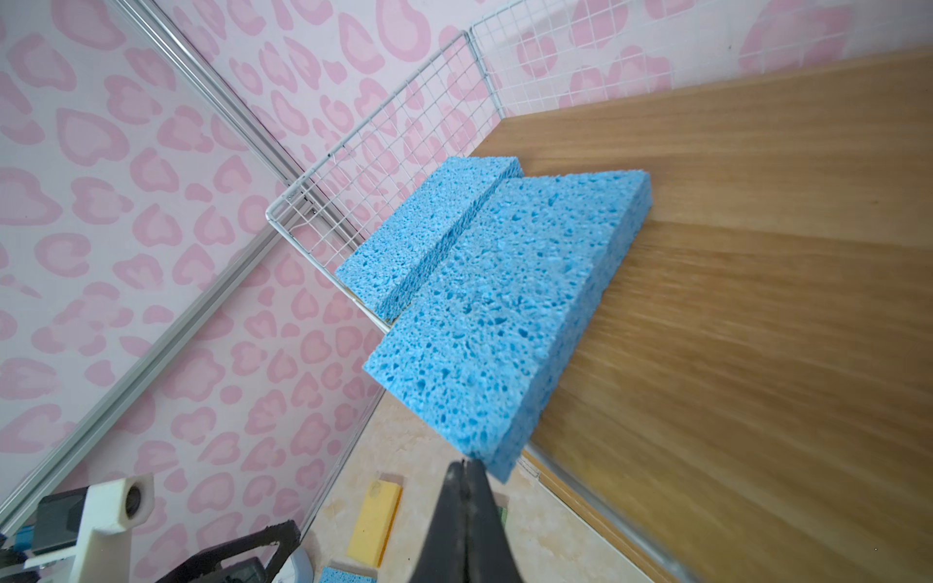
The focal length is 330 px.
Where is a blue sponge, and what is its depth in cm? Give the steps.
Position in the image: (393, 262)
Opposite edges: (361, 299), (501, 157)
Size in the image = √((501 - 361)² + (299 - 157)²) = 199 px
Physical size ≈ 12.1 cm
Distance = focal length × physical size / size in the image = 330 × 12.1 / 199 = 20.1 cm
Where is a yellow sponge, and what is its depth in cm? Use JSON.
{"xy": [384, 494], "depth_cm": 59.0}
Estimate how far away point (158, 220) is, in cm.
53.6
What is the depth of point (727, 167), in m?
0.131
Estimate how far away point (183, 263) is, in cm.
56.2
